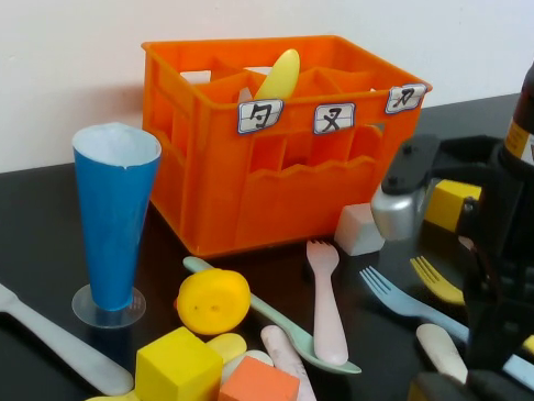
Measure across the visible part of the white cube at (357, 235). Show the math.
True size ≈ 4.2 cm
Endpoints: (346, 207), (365, 252)
Size in pixels = √((365 - 346)² + (252 - 207)²) = 49 px
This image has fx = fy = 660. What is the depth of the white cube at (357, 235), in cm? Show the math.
Depth = focal length · true size / size in pixels = 660 · 4.2 / 49 = 56.6 cm
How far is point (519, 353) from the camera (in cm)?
47.5
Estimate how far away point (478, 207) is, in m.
0.409
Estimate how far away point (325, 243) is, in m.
0.567
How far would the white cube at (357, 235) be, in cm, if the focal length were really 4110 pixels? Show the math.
Depth = focal length · true size / size in pixels = 4110 · 4.2 / 49 = 352.3 cm
